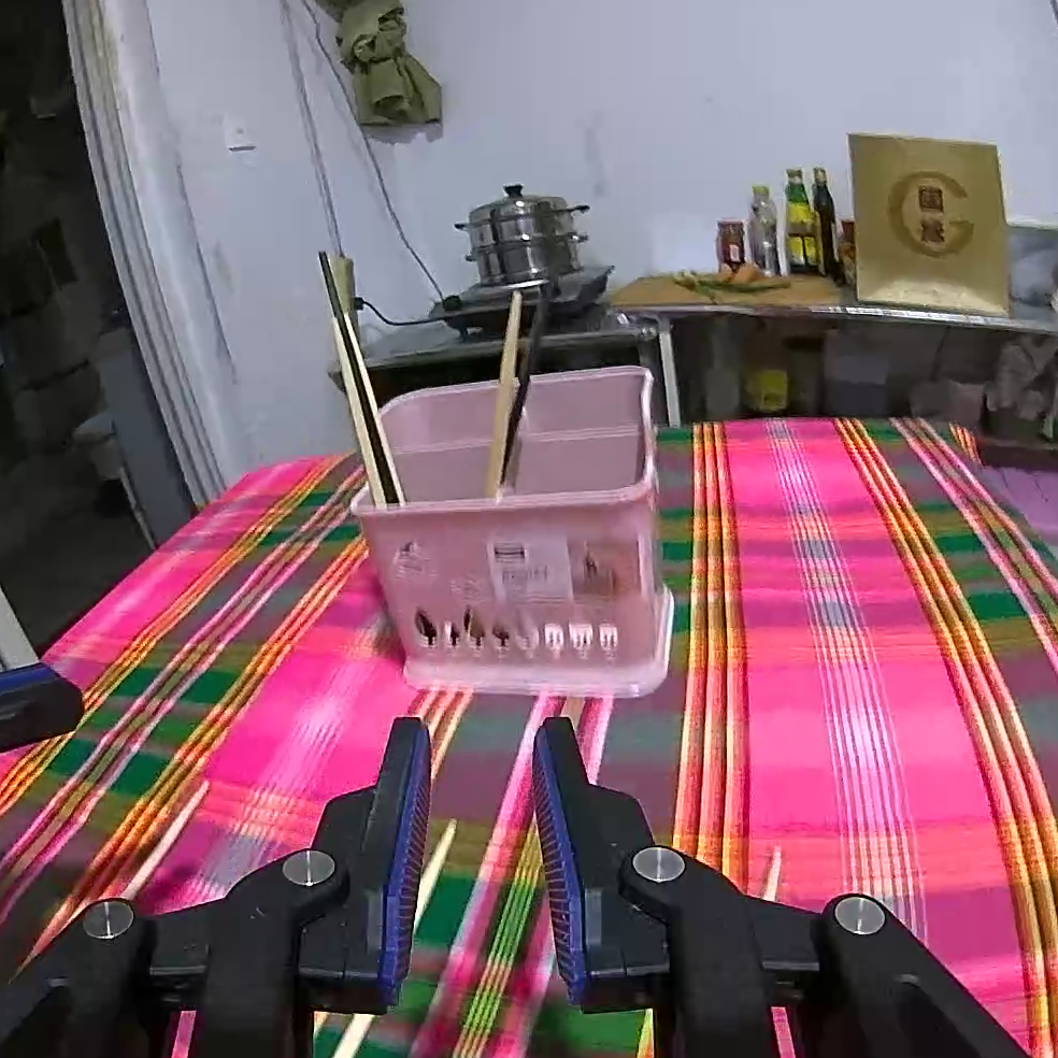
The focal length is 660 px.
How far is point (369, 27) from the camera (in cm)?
121.4
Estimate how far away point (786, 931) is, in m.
0.064
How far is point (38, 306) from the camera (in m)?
2.388
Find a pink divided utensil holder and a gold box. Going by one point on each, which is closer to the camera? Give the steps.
Pink divided utensil holder: at (537, 587), depth ≈ 31.0 cm
Gold box: at (931, 204), depth ≈ 77.7 cm
Depths: 31.0 < 77.7
Closer: pink divided utensil holder
